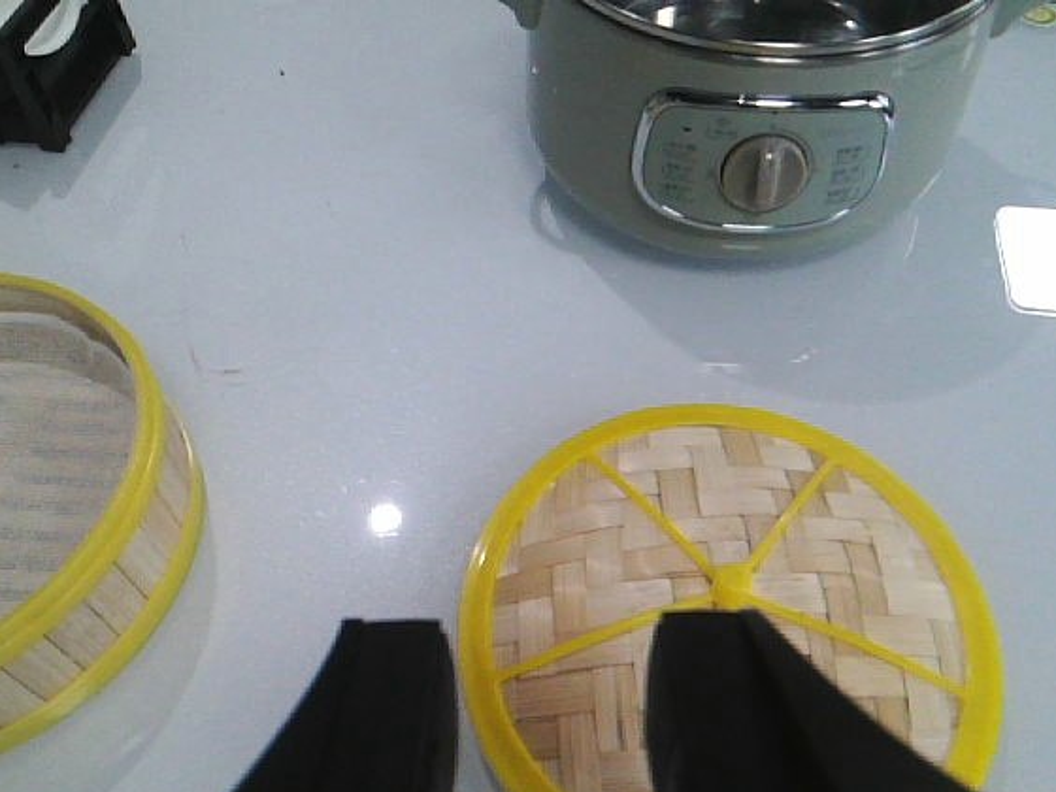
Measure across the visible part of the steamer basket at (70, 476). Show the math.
Real span ~ 18.7 cm
Edges: (70, 293), (70, 709)
Span in pixels = 709 - 293 = 416 px
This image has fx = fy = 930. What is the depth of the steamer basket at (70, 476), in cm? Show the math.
Depth = focal length * real span / span in pixels = 930 * 18.7 / 416 = 41.8 cm
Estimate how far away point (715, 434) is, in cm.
43.5
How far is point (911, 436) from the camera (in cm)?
46.0
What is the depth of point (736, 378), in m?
0.484
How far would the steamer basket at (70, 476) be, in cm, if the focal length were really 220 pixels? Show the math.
Depth = focal length * real span / span in pixels = 220 * 18.7 / 416 = 9.9 cm
